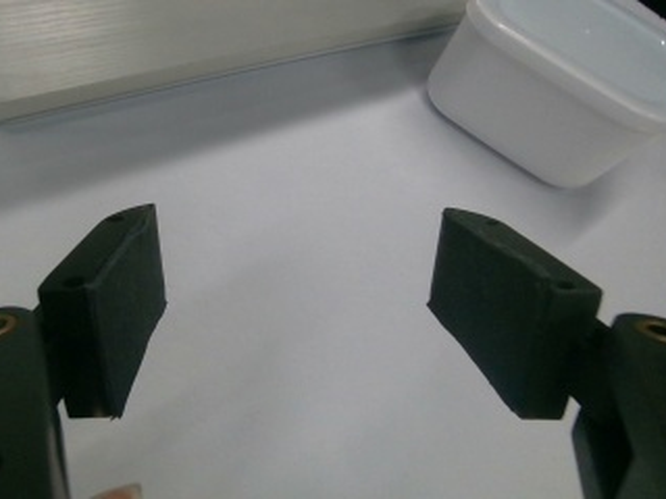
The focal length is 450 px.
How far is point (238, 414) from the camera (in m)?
0.16
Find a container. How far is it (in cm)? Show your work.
Position in the image: (569, 88)
Edge pixels: (461, 25), (663, 133)
Apparent span = sqrt((663 - 461)^2 + (133 - 25)^2) = 229 px
Actual span: about 11.2 cm
Depth = focal length * actual span / apparent span = 450 * 11.2 / 229 = 22.0 cm
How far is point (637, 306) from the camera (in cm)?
24.2
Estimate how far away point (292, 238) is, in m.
0.21
